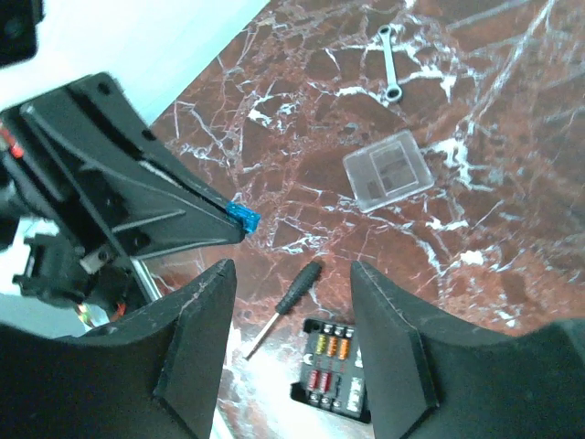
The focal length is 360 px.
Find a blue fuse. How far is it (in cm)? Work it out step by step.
Pixel: (239, 212)
Endpoints: (227, 210), (257, 225)
Apparent size = √((257 - 227)² + (225 - 210)²) = 34 px
Actual size ≈ 1.9 cm
Distance from the camera = focal length · actual size / apparent size = 360 · 1.9 / 34 = 20.1 cm
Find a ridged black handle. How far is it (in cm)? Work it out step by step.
Pixel: (309, 273)
Endpoints: (279, 313), (318, 263)
Apparent size = √((318 - 279)² + (313 - 263)²) = 63 px
Actual size ≈ 7.3 cm
Distance from the camera = focal length · actual size / apparent size = 360 · 7.3 / 63 = 41.7 cm
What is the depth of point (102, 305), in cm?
50.4
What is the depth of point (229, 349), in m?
0.442
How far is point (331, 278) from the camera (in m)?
0.421
